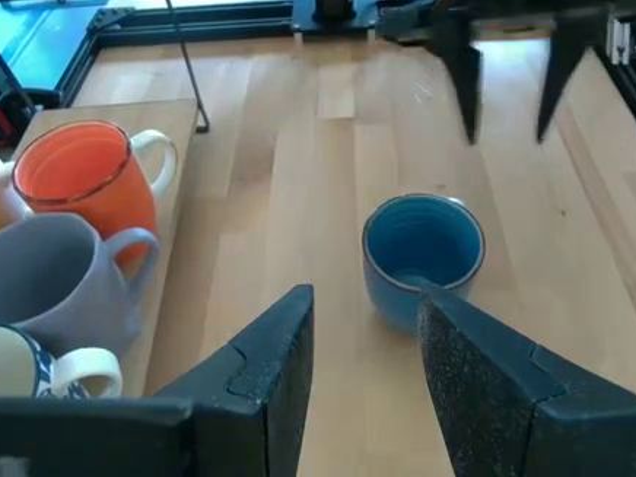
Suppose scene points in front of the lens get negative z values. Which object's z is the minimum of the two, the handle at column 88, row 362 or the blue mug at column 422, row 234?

The blue mug

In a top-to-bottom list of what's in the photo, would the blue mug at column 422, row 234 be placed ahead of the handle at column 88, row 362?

Yes

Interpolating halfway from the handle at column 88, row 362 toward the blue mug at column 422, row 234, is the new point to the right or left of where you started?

Right

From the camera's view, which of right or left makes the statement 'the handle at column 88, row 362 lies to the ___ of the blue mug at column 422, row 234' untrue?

Right

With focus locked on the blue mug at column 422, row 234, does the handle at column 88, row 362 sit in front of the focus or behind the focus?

In front of the focus

